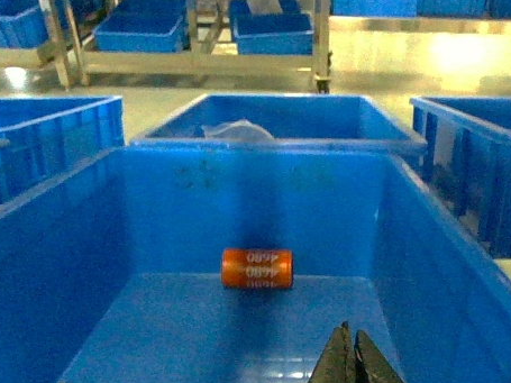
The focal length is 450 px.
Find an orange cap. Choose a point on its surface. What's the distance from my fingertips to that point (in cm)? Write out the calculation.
Where the fingertips would meet: pixel (336, 336), depth ~ 10.1 cm
Orange cap: pixel (247, 268), depth ~ 50.7 cm
Ahead = object depth - fingertip depth = 50.7 - 10.1 = 40.6 cm
Right of the fingertips ~ -6.4 cm
Down from the fingertips ~ 1.6 cm
Straight-line distance = sqrt(ahead**2 + right**2 + down**2) = sqrt(40.6**2 + (-6.4)**2 + 1.6**2) = 41.1 cm
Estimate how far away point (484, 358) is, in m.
0.232
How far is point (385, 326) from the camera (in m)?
0.467
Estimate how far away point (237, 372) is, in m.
0.407
